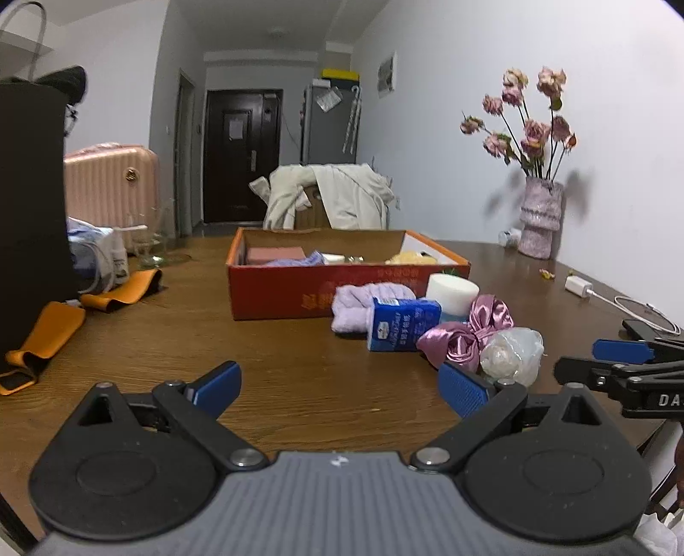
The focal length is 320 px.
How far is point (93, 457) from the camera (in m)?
0.045
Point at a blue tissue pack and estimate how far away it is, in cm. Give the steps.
Position in the image: (400, 321)
Edge pixels: (403, 351), (404, 299)
Size in the image = √((404 - 403)² + (351 - 299)²) = 52 px
True size ≈ 5.6 cm
Distance from the camera = focal length × true size / size in the image = 320 × 5.6 / 52 = 34.5 cm
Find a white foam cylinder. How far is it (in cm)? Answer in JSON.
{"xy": [454, 292], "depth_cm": 33.6}
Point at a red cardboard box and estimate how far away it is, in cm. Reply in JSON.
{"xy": [262, 292], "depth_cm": 36.9}
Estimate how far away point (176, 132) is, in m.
3.070
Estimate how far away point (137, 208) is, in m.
0.553
